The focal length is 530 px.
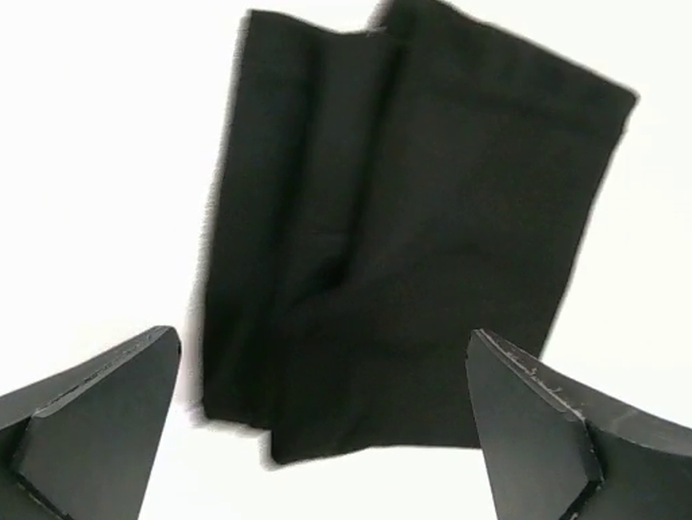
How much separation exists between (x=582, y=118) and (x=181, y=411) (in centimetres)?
22.4

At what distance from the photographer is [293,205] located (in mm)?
210

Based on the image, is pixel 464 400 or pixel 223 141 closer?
pixel 223 141

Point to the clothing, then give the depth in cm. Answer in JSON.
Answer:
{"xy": [404, 222], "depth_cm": 23.0}

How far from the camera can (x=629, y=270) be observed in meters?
0.293

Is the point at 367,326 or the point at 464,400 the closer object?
the point at 367,326

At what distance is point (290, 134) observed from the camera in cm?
20.2

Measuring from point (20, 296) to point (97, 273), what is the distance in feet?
0.086

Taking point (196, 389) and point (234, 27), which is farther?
point (196, 389)

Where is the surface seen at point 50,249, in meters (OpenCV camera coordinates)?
(-0.102, -0.004, 0.180)

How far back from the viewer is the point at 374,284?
0.764 ft

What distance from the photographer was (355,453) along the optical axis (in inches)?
10.04

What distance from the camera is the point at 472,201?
0.240 m

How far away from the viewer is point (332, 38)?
19.9cm

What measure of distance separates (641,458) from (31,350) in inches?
7.62

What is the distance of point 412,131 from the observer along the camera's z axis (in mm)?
221

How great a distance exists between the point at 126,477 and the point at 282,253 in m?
0.113

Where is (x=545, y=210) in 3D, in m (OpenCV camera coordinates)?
(0.097, -0.024, 0.258)
